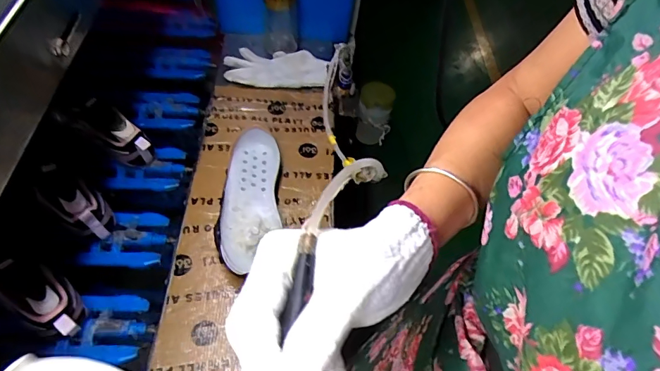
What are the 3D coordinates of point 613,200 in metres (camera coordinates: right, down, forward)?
(0.117, 0.006, 0.180)

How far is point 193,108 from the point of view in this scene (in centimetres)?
82.1

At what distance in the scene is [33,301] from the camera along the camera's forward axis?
1.623 feet

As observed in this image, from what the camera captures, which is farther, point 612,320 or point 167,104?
point 167,104

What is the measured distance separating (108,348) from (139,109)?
1.366 ft

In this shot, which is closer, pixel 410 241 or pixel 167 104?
pixel 410 241

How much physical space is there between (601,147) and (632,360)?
0.281 feet

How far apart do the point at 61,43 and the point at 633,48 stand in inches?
15.99

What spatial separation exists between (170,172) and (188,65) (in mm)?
250

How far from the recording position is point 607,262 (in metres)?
0.18

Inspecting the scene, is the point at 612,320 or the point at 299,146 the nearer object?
the point at 612,320

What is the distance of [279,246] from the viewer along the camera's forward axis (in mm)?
256

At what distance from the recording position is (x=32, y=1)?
0.63m

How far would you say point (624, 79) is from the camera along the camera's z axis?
19.1 cm

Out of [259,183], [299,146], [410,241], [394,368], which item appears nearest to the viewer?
[410,241]

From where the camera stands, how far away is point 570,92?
0.741 feet

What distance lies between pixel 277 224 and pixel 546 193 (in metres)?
0.47

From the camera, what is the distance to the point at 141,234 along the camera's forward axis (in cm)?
64.7

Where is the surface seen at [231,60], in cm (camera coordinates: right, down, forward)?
(-18.6, -23.6, 82.2)

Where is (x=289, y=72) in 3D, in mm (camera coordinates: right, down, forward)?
(-77, -217, 838)

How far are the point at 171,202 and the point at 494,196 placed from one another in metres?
0.78

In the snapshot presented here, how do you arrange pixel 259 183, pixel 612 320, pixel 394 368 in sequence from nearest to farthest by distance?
pixel 612 320 → pixel 394 368 → pixel 259 183

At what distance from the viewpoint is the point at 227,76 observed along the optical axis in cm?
81.5
